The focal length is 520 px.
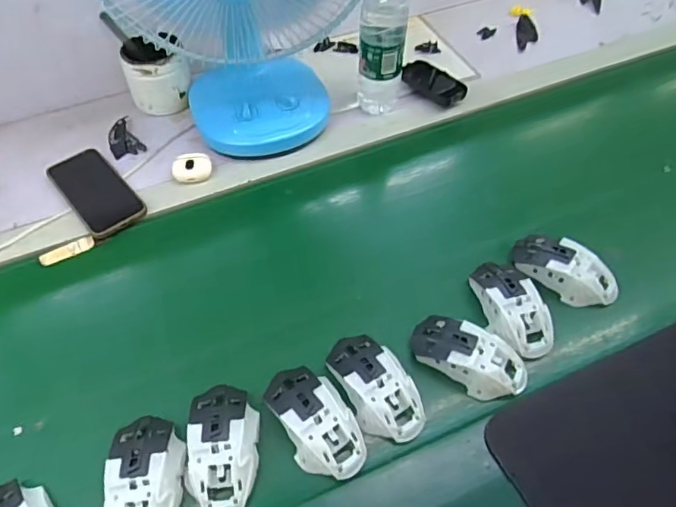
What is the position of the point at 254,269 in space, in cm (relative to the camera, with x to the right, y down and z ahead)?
(-12.6, 2.3, 76.8)

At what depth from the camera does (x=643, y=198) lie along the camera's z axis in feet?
3.950

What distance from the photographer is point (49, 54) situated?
0.748m

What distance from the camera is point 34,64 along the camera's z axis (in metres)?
0.746

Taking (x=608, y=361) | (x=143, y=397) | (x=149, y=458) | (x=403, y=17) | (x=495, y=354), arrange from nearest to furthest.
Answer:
(x=149, y=458)
(x=495, y=354)
(x=608, y=361)
(x=403, y=17)
(x=143, y=397)

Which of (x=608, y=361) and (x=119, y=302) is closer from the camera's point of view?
(x=608, y=361)

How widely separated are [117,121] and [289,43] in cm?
30.8

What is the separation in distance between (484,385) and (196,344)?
429mm

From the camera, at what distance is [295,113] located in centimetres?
72.4

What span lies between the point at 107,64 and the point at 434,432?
707mm

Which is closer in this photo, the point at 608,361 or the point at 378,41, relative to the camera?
the point at 608,361

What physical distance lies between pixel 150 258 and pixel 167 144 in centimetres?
17.1

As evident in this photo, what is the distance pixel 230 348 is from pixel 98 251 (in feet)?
0.794

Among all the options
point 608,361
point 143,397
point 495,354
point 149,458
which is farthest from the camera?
point 143,397

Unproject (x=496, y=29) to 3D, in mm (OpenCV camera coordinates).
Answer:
(277, -394, 928)

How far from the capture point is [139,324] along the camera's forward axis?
2.472ft

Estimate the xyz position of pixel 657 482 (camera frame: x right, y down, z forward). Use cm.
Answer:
(31.7, 22.8, 53.5)

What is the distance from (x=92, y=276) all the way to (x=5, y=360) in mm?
160

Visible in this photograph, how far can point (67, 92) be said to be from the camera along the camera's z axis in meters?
0.792

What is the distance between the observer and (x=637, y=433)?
0.553 metres

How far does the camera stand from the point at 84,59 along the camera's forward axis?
2.540 ft

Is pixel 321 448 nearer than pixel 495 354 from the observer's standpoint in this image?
Yes

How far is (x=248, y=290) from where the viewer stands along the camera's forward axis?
2.513ft
